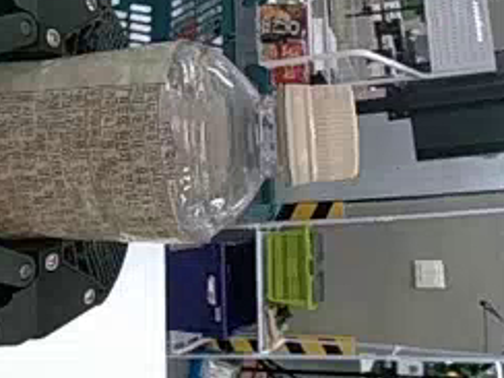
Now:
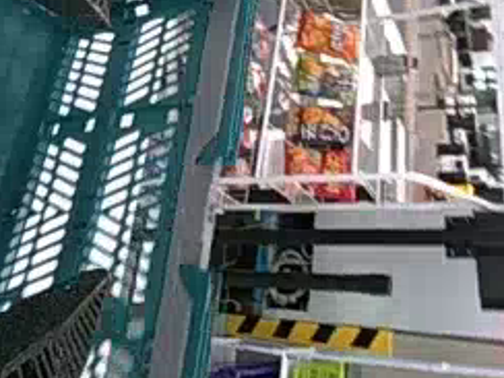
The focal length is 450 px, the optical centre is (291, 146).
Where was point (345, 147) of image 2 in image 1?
[297, 39]
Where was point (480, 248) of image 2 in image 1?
[414, 109]
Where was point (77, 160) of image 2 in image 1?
[146, 17]
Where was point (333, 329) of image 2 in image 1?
[294, 207]
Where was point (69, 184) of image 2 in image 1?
[144, 35]
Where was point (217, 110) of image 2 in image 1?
out of view
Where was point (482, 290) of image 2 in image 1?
[416, 143]
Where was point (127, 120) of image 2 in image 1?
out of view
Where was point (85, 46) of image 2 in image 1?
out of view
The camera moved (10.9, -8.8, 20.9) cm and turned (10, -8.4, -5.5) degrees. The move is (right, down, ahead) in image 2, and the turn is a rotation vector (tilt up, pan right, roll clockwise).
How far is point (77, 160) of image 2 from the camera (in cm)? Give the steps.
Same point in image 1: (146, 17)
Lens distortion: small
With the camera's turn undone = (146, 17) rotated by (-10, 8.4, 5.5) degrees = (228, 92)
Parallax in x = 228 - 77 = 151 px
Pixels from centre = 228 - 291 = -63 px
Depth = (focal length * move right - pixels from centre * move ahead) / parallax = (450 * 10.9 - (-63) * 20.9) / 151 = (4905 - (-1316.7)) / 151 = 6221.7 / 151 = 41.2 cm
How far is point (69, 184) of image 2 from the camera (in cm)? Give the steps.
Same point in image 1: (144, 35)
Lens distortion: small
With the camera's turn undone = (144, 35) rotated by (-10, 8.4, 5.5) degrees = (224, 108)
Parallax in x = 224 - 69 = 155 px
Pixels from centre = 224 - 291 = -67 px
Depth = (focal length * move right - pixels from centre * move ahead) / parallax = (450 * 10.9 - (-67) * 20.9) / 155 = (4905 - (-1400.3)) / 155 = 6305.3 / 155 = 40.7 cm
